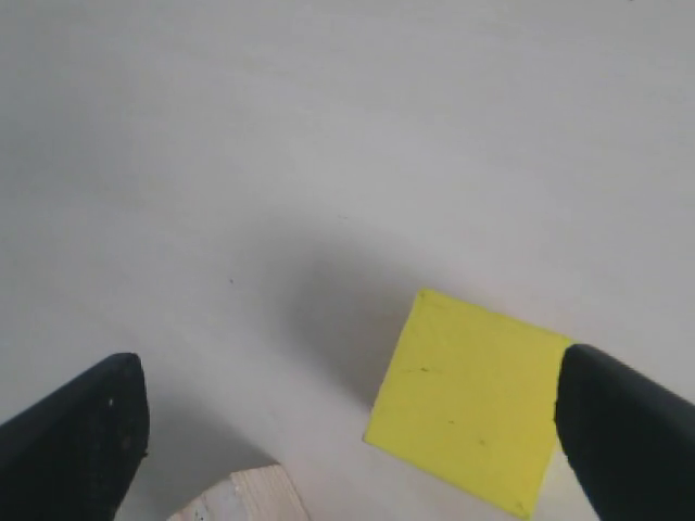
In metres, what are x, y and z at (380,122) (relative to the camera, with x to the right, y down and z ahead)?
(0.019, -0.066, 0.301)

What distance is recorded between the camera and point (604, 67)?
272mm

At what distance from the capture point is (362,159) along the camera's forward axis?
0.298m

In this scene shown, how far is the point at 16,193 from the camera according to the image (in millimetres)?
382

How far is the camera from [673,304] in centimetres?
22.9

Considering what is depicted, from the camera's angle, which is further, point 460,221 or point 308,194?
point 308,194

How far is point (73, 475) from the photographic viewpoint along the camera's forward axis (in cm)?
9.1

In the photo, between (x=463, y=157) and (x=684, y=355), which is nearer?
(x=684, y=355)

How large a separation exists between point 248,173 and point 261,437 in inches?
5.88

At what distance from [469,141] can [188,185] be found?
172mm

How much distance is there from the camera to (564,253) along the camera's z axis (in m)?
0.249

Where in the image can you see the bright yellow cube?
(470, 414)

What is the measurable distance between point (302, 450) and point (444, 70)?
0.704 ft

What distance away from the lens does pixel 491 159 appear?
10.80 inches

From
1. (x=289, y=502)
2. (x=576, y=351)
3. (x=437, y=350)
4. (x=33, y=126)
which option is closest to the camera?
(x=576, y=351)

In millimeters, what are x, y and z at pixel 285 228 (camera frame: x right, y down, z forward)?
(-34, -6, 301)

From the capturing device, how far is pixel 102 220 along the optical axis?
0.348m

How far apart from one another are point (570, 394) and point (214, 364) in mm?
217
